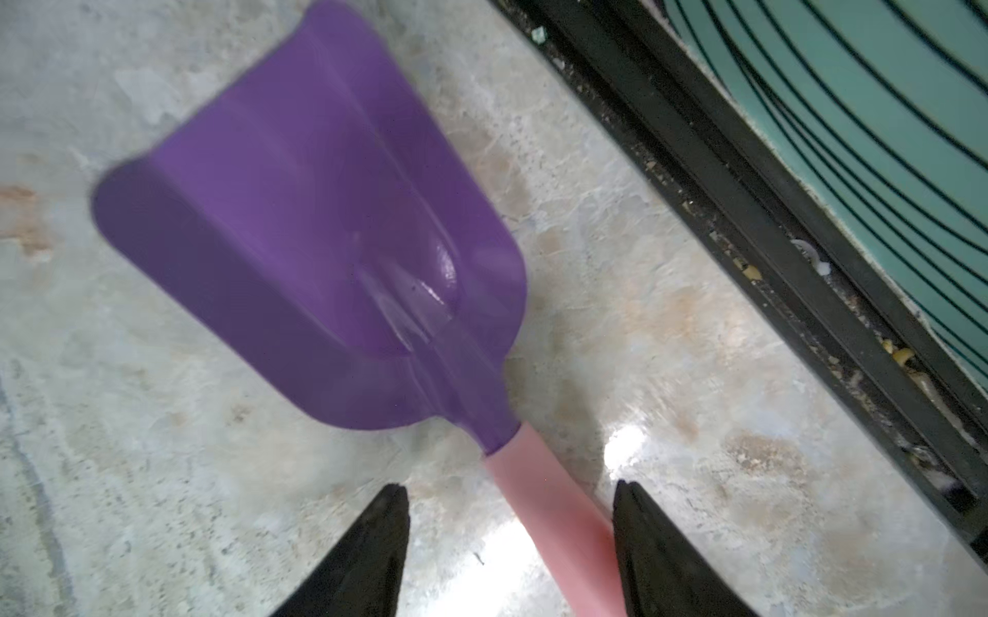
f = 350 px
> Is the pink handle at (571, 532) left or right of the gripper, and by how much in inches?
right by 0.7 inches
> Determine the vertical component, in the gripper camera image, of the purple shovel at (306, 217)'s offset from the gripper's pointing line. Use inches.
up by 2.6 inches
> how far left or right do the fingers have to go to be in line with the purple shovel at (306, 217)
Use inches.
left by 2.2 inches
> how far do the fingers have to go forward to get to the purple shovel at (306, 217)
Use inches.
1.3 inches
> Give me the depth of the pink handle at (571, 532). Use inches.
3.6 inches
